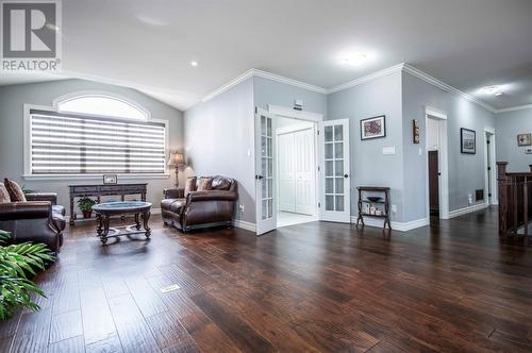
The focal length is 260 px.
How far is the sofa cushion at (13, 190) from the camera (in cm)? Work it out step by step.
Edges: (8, 178), (18, 202)
True size ≈ 31.5 cm
Size in pixels = sqrt((18 - 8)^2 + (202 - 178)^2) = 26 px
Distance = focal length * true size / size in pixels = 260 * 31.5 / 26 = 315.0 cm
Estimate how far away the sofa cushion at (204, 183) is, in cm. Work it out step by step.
Edges: (197, 183), (211, 183)
True size ≈ 27.8 cm
Size in pixels = 211 - 197 = 14 px
Distance = focal length * true size / size in pixels = 260 * 27.8 / 14 = 516.3 cm
